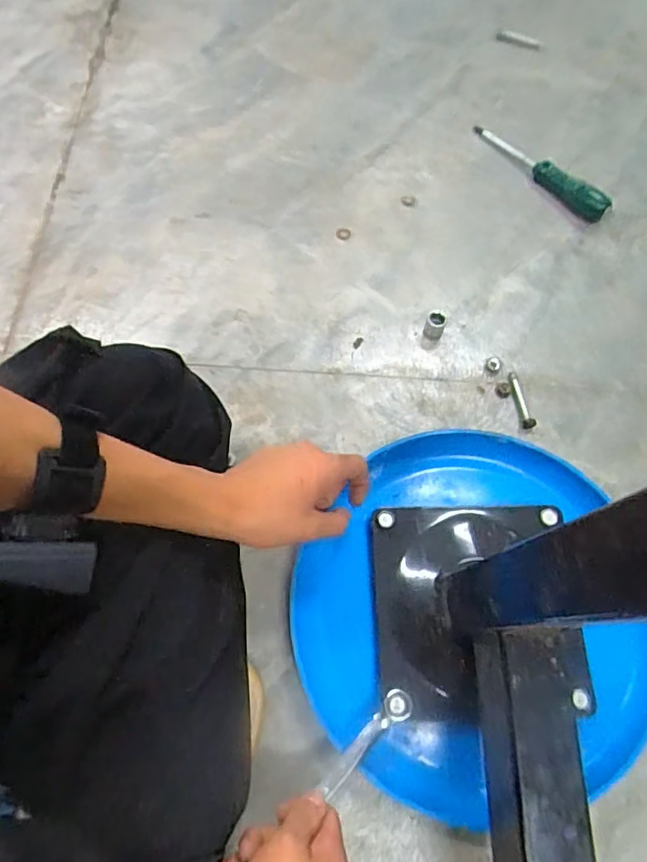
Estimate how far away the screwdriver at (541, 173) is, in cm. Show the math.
Opposite edges: (472, 131), (605, 214)
Real size across the view ≈ 18.2 cm
Size in the image = √((605 - 472)² + (214 - 131)²) = 157 px
Focal length ≈ 560 px
Depth = focal length × real size / size in the image = 560 × 18.2 / 157 = 64.9 cm
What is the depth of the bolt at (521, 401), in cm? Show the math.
Opposite edges: (508, 374), (531, 430)
Real size across the view ≈ 5.9 cm
Size in the image = √((531 - 508)² + (430 - 374)²) = 61 px
Depth = focal length × real size / size in the image = 560 × 5.9 / 61 = 54.2 cm
